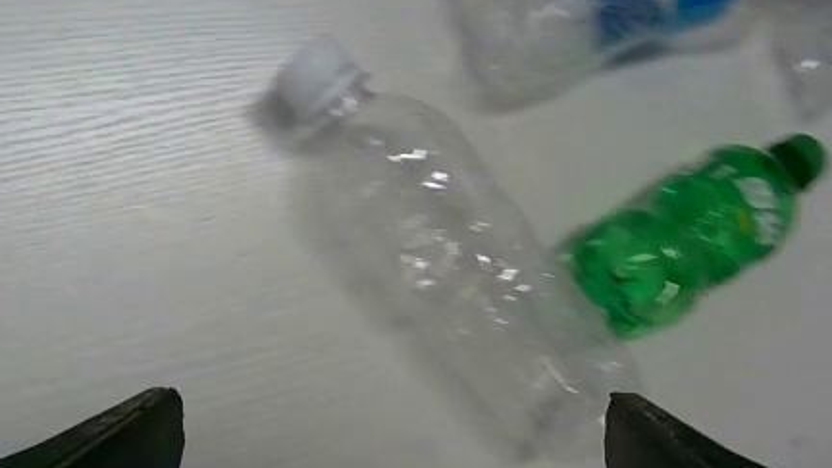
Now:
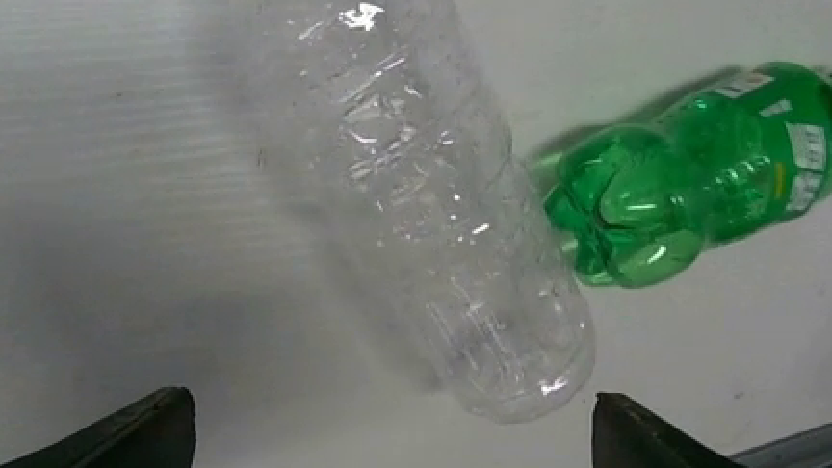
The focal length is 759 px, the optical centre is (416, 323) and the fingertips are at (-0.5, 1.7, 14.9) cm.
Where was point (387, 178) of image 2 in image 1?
[454, 280]
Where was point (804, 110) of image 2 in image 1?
[745, 169]
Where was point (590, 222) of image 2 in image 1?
[608, 285]
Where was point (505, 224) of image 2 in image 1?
[547, 301]
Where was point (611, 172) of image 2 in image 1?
[614, 245]
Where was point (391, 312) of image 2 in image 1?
[477, 391]
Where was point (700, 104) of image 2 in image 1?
[666, 189]
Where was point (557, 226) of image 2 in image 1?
[588, 297]
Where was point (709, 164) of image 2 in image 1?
[684, 219]
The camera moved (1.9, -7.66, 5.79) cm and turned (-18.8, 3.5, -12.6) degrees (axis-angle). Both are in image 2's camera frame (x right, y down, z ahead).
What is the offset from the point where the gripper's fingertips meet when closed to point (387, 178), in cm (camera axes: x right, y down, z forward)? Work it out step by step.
In image 1: (454, 280)
Lens distortion: small
Without the rotation = (454, 280) rotated by (18.8, -3.5, 12.6) degrees = (447, 23)
Disparity in y = 23 − 178 = -155 px
Pixels from centre = 23 − 323 = -300 px
Depth = (focal length × move down − pixels from centre × move ahead) / disparity = (759 × (-7.66) − (-300) × 5.79) / (-155) = (-5813.94 − (-1737)) / (-155) = -4076.94 / (-155) = 26.3 cm
Right of the camera = (x − centre x) × depth / focal length = (387 − 416) × 26.3 / 759 = -1.0 cm
Down from the camera = (y − centre y) × depth / focal length = (178 − 323) × 26.3 / 759 = -5.0 cm
From the fingertips = (right, down, depth) − fingertips = (-1.0, -5.0, 26.3) − (-0.5, 1.7, 14.9) = (-0.5, -6.7, 11.4) cm
If I closed now, would that point be between the fingertips? no
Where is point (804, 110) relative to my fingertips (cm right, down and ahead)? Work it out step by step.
In image 1: (745, 169)
Lens distortion: small
Without the rotation = (745, 169) rotated by (18.8, -3.5, 12.6) degrees = (781, -26)
Disparity in y = -26 − 110 = -136 px
Pixels from centre = -26 − 323 = -349 px
Depth = (focal length × move down − pixels from centre × move ahead) / disparity = (759 × (-7.66) − (-349) × 5.79) / (-136) = (-5813.94 − (-2020.71)) / (-136) = -3793.23 / (-136) = 27.9 cm
Right of the camera ≈ 14.4 cm
Down from the camera ≈ -7.9 cm
From the fingertips = (right, down, depth) − fingertips = (14.4, -7.9, 27.9) − (-0.5, 1.7, 14.9) = (14.9, -9.6, 13.0) cm
If I closed now, would that point be between the fingertips? no
